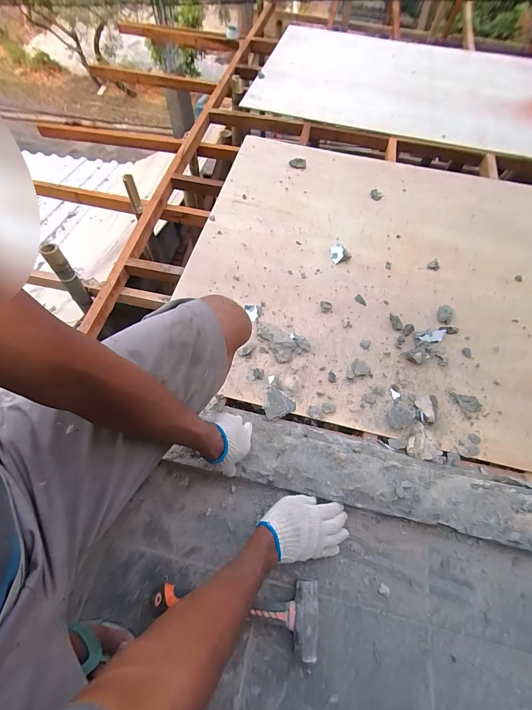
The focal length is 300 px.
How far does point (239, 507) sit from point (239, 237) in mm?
874

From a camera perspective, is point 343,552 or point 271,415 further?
point 271,415

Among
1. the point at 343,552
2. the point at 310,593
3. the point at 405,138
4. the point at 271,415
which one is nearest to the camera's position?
the point at 310,593

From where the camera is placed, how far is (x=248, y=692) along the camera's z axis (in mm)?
474

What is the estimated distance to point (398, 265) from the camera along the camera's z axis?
1.023 metres

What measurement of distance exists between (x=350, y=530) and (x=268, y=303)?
25.59 inches

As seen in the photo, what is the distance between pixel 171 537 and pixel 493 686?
1.879 ft

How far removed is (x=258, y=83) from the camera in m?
1.481

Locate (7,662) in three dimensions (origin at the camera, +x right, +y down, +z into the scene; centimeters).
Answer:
(-24.5, 29.1, 28.5)

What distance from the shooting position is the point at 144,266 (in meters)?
1.037

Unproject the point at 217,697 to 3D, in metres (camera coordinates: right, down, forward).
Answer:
(-0.077, 0.541, 0.475)

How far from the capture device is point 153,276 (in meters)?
1.045

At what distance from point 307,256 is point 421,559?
874 mm

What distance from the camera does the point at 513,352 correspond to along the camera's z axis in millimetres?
856

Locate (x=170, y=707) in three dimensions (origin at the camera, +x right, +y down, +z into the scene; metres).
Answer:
(-0.076, 0.279, 0.239)

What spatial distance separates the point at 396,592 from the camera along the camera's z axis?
0.532 m

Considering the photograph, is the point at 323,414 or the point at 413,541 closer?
the point at 413,541

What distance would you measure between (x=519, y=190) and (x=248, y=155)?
1096 millimetres

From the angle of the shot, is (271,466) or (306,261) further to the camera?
(306,261)

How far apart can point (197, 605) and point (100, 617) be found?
32.5 cm

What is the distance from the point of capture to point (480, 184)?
1182 mm

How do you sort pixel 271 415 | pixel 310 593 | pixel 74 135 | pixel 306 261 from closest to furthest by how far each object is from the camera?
pixel 310 593 < pixel 271 415 < pixel 306 261 < pixel 74 135

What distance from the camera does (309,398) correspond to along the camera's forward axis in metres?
0.830
